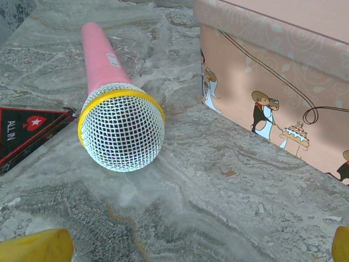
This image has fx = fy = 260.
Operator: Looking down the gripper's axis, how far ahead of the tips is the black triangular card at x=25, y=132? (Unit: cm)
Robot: 10.5cm
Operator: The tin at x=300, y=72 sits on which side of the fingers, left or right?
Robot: right
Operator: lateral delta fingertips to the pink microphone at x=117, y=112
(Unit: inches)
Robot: left: 1.8in
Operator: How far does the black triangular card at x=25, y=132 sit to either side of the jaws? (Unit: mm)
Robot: left: 129mm
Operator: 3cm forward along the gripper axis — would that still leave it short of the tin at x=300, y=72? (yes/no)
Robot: yes
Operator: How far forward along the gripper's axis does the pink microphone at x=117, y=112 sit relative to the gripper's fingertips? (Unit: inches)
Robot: 2.7in
